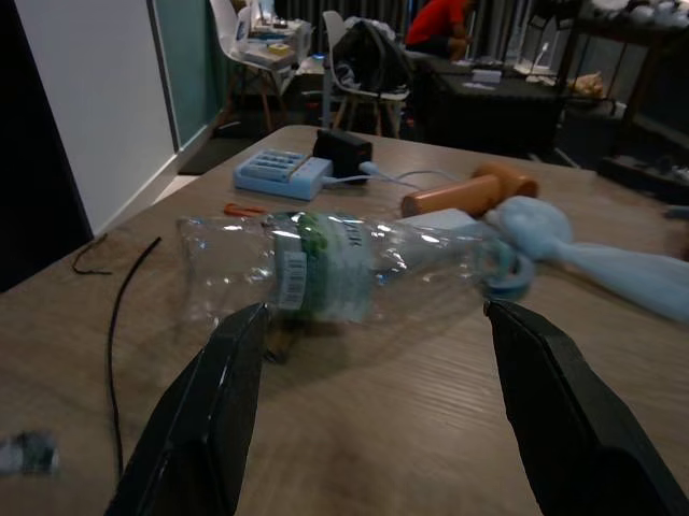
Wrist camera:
- More than 50 centimeters between the camera and the crushed bottle at (x=334, y=268)? (yes/no)
= No.
- For the point at (x=128, y=398) and the point at (x=163, y=278), whose distance to the camera is larger?
= point at (x=163, y=278)
- depth from camera for the point at (x=608, y=404)
[cm] Leave out the unit.
= 7.0
- dist the crushed bottle at (x=334, y=268) to the point at (x=163, y=278) (cm)? Leave out the unit.
= 13.5
